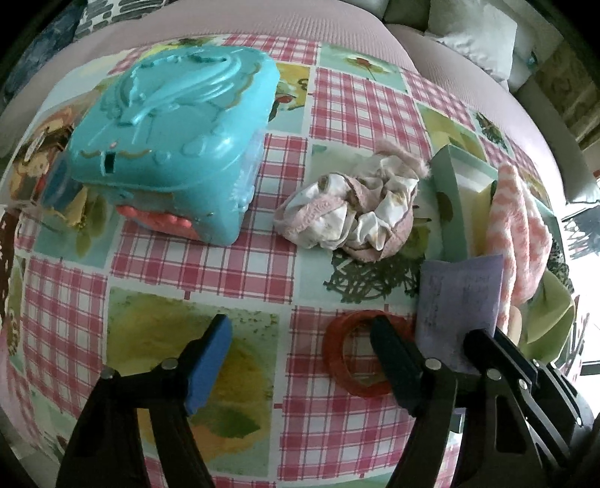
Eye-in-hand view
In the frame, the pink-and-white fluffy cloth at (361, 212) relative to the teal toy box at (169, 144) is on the right.
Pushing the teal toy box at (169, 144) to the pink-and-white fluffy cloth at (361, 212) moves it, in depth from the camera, farther
